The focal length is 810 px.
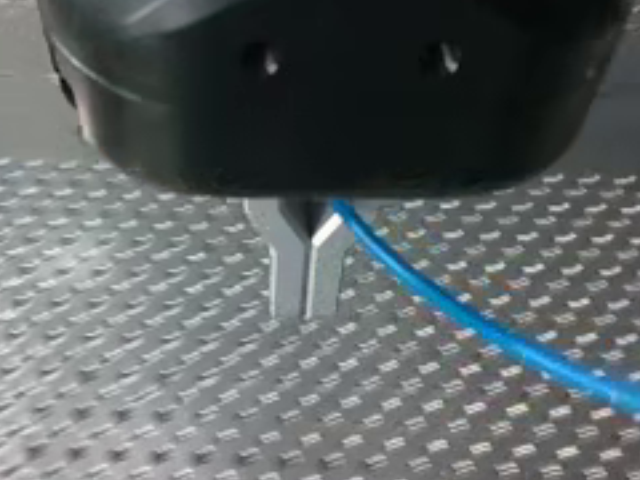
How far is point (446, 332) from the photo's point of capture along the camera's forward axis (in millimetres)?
422

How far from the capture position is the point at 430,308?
43.0 cm

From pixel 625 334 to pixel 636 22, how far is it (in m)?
0.227

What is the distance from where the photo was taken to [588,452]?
0.393 meters

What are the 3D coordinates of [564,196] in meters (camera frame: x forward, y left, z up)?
(0.471, -0.136, 0.025)

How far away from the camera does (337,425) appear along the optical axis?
393 millimetres

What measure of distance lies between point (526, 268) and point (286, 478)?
0.173 meters

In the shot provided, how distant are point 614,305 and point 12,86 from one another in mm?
373

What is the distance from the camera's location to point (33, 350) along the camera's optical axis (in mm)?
402

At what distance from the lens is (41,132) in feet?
1.568

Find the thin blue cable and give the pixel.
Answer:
(526, 345)

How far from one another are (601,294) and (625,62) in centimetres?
16.9

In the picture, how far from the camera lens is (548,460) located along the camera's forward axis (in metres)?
0.391

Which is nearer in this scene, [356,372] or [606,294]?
[356,372]

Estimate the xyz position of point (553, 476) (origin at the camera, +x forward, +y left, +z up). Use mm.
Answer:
(387, -108, -110)

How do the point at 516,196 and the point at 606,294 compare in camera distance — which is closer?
the point at 606,294

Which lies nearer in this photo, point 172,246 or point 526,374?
point 526,374

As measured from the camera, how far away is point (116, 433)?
0.384 meters
